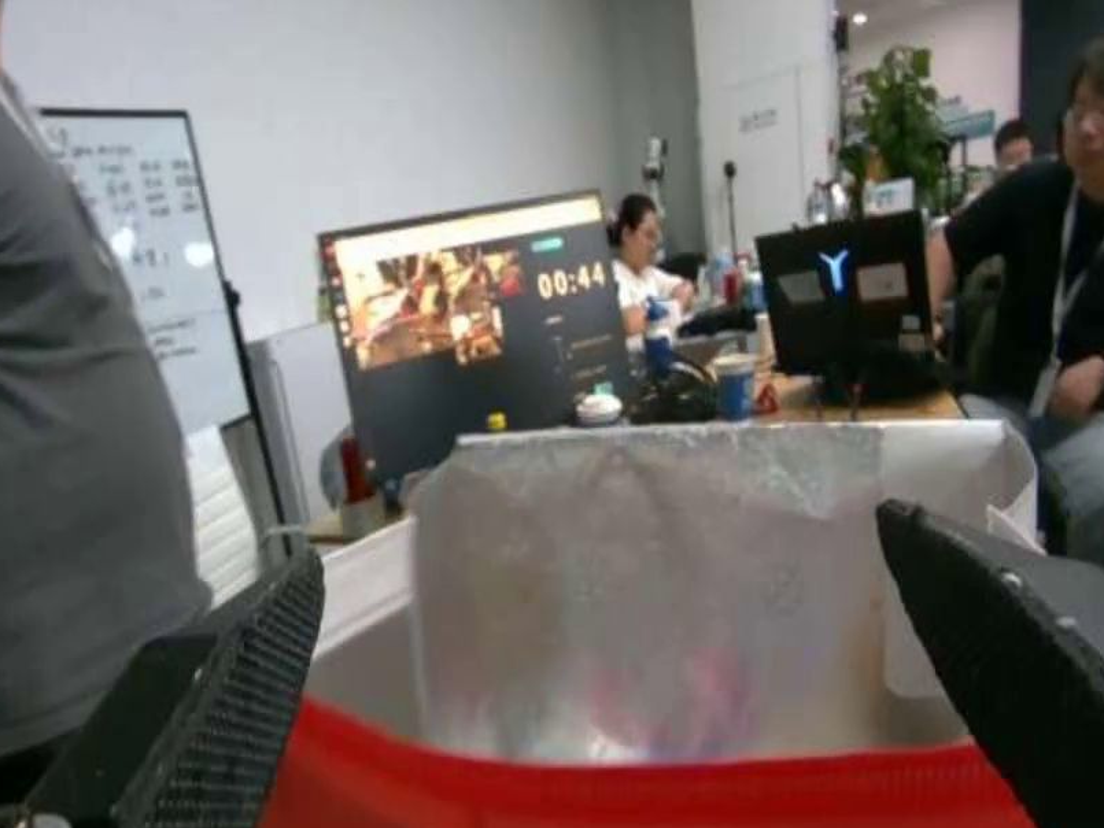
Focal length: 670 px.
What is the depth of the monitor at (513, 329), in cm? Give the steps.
Actual span: about 57.8 cm
Endpoints: (344, 359), (618, 312)
Apparent span = sqrt((618 - 344)^2 + (359 - 312)^2) = 278 px
Distance = focal length * actual span / apparent span = 670 * 57.8 / 278 = 139.3 cm
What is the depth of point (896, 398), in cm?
132.5
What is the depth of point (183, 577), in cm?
87.7
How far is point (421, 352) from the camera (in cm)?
128.1
